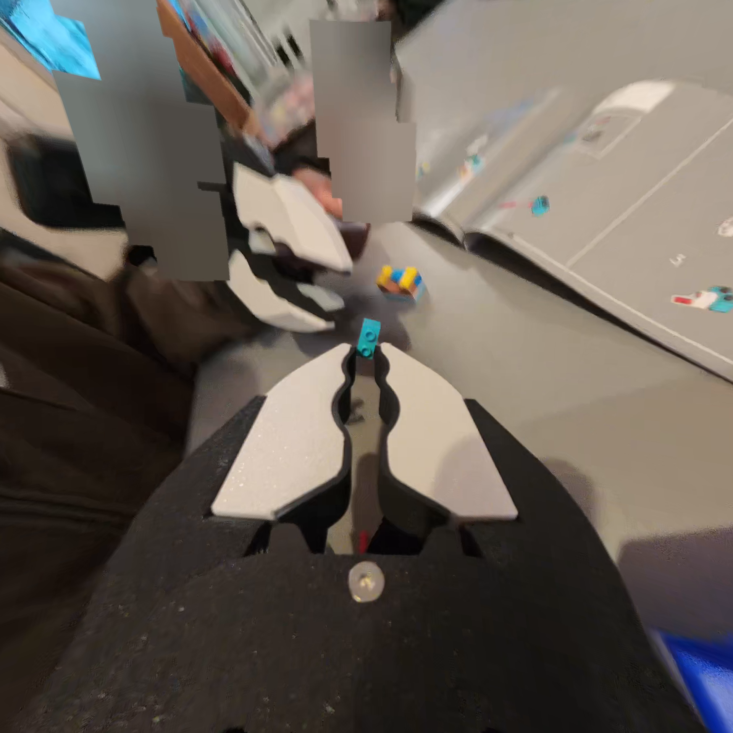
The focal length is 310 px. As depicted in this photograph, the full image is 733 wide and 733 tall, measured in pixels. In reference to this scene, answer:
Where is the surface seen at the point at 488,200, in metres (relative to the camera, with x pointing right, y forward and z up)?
(0.091, 0.228, 0.123)

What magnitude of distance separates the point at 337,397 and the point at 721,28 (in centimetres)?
36.3

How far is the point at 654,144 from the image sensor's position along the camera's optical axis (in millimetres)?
168

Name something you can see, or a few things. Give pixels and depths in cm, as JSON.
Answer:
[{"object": "teal brick", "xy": [368, 337], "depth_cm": 14.0}, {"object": "open instruction booklet", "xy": [594, 206], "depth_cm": 17.2}]

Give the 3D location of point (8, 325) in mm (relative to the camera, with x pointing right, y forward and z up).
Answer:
(-290, 250, 33)

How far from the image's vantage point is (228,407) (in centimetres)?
30.6

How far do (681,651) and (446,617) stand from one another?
0.242ft

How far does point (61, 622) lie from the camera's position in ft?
0.637

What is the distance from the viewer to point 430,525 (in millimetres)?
68

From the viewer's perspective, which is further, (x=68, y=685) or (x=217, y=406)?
(x=217, y=406)

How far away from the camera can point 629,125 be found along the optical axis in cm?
17.6

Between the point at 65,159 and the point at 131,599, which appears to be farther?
the point at 65,159

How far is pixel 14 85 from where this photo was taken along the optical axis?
7.840 ft

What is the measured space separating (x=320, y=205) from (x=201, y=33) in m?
3.010

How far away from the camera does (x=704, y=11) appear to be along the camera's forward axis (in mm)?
223

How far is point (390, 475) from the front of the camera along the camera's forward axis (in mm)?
72

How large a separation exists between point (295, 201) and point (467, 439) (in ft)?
0.406

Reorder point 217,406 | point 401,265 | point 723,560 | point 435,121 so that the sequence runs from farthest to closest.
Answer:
point 435,121
point 217,406
point 401,265
point 723,560
